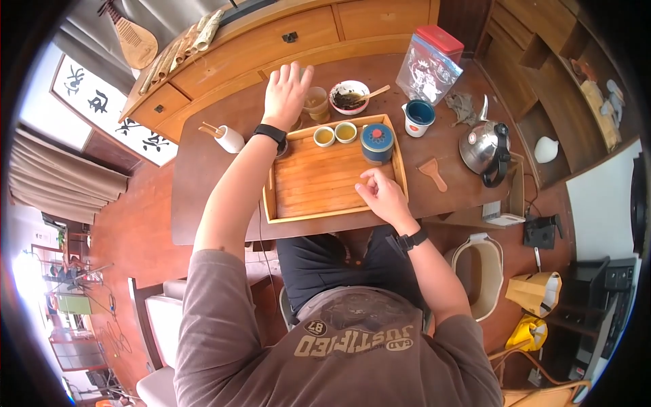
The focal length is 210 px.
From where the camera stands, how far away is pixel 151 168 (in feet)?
5.909

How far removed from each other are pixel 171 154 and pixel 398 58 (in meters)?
2.108

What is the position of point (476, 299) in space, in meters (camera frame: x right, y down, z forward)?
(0.838, 0.535, 0.877)

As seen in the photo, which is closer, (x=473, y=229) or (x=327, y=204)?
(x=327, y=204)

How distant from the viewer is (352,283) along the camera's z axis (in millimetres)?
544

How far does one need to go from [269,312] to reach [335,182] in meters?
1.006

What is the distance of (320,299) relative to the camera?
51.3 cm

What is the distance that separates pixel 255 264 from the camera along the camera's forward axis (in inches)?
48.74

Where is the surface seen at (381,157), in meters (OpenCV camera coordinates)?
(0.121, -0.107, 0.456)

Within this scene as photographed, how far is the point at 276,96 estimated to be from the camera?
363 mm

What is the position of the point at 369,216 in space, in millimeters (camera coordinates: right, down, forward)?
(103, 29, 523)

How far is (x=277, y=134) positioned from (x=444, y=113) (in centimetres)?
49.3

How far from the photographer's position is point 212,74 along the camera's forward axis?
64.7 cm

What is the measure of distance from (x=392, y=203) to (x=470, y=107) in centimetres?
40.9

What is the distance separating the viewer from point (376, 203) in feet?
1.401

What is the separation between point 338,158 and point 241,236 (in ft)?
1.137

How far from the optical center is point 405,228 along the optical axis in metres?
0.402

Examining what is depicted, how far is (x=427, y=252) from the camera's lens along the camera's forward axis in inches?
14.54

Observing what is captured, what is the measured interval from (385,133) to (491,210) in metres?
0.711
